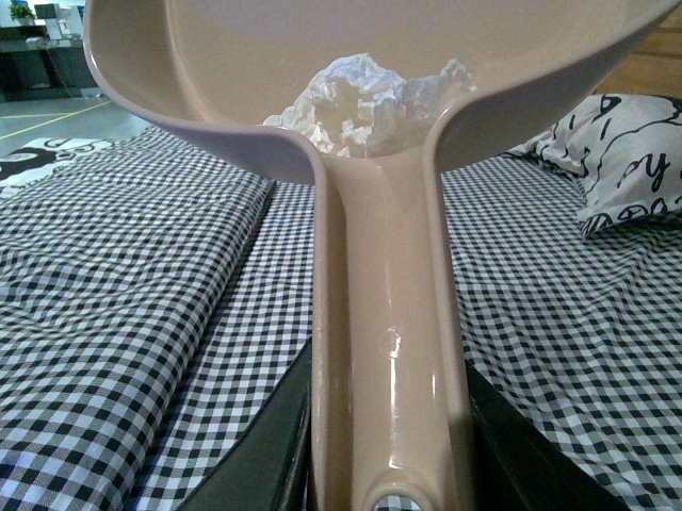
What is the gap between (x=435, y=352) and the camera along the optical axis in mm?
81

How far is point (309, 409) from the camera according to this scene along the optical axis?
75mm

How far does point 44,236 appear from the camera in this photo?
2.222 feet

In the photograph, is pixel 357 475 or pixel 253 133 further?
pixel 253 133

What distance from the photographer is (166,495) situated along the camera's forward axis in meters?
0.391

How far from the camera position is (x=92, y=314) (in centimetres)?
52.9

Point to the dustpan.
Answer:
(372, 64)

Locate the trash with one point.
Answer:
(368, 96)

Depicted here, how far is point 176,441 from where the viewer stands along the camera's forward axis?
443 millimetres

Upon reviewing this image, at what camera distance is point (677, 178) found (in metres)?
0.733

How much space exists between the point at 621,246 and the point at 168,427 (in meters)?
0.787

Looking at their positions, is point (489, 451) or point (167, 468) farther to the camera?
point (167, 468)

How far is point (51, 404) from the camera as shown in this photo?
1.243 ft

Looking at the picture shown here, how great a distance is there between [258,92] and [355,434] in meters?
0.167

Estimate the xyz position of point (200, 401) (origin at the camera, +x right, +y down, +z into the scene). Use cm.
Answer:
(-16.1, 16.3, 49.1)

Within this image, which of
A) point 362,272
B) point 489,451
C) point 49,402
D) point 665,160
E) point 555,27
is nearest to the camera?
point 489,451

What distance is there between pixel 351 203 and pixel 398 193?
1.2 centimetres

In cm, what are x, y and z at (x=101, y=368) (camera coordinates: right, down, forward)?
(-23.8, 10.8, 42.1)

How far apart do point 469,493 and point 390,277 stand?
0.143 ft
